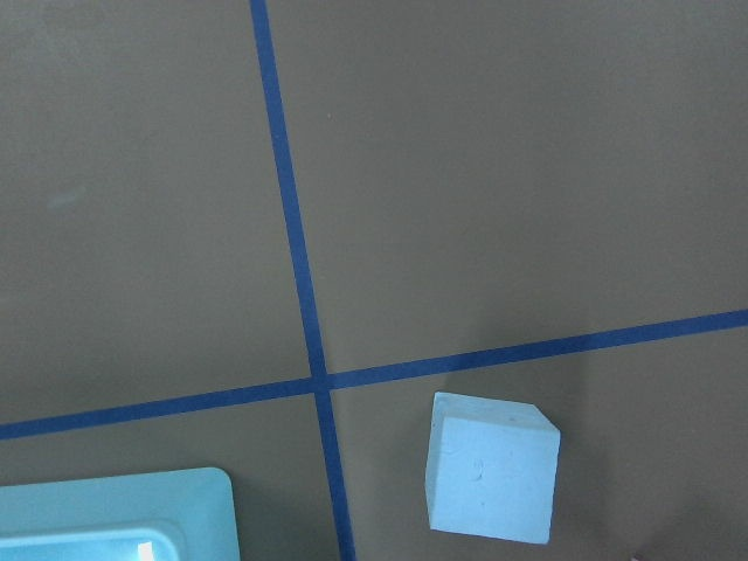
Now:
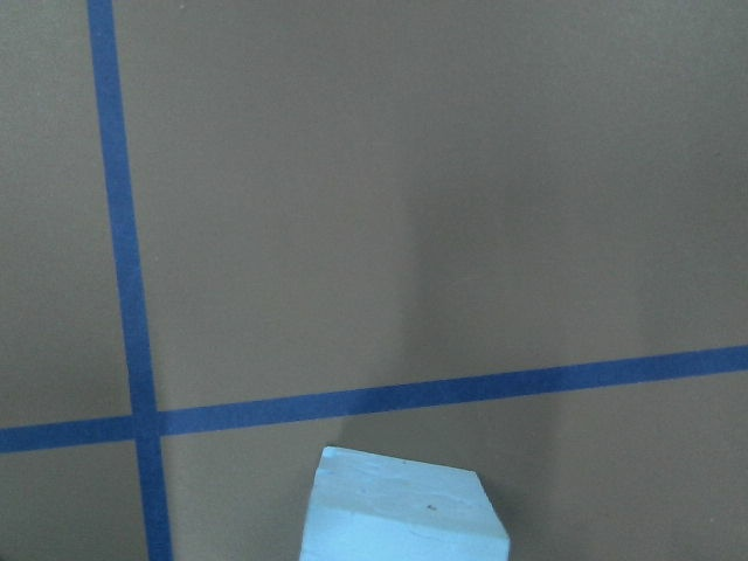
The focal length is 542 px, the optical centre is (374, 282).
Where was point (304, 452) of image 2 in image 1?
[422, 397]
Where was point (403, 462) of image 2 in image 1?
[487, 399]
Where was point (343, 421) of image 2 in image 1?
[446, 375]
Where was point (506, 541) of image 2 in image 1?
[559, 434]
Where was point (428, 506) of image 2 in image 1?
[510, 419]
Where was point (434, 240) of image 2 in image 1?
[500, 256]
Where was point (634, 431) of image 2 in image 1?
[637, 374]
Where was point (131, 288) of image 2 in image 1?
[307, 296]
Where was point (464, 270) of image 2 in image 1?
[520, 275]
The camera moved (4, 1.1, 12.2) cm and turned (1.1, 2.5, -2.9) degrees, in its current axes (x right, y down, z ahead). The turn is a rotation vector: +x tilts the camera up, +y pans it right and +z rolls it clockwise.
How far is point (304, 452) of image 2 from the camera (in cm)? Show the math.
In image 1: (422, 397)
Lens distortion: small
Corrected for the turn = (422, 397) rotated by (-1.1, -2.5, 2.9) degrees = (392, 409)
Parallax in x = 392 - 304 = 88 px
Pixels from centre = 392 - 374 = 18 px
Depth = (focal length * move right - pixels from centre * move ahead) / parallax = (542 * 4 - 18 * 12.2) / 88 = (2168 - 219.6) / 88 = 1948.4 / 88 = 22.1 cm
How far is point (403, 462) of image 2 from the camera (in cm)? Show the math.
In image 1: (487, 399)
Lens distortion: small
Corrected for the turn = (487, 399) rotated by (-1.1, -2.5, 2.9) degrees = (457, 414)
Parallax in x = 457 - 403 = 54 px
Pixels from centre = 457 - 374 = 83 px
Depth = (focal length * move right - pixels from centre * move ahead) / parallax = (542 * 4 - 83 * 12.2) / 54 = (2168 - 1012.6) / 54 = 1155.4 / 54 = 21.4 cm
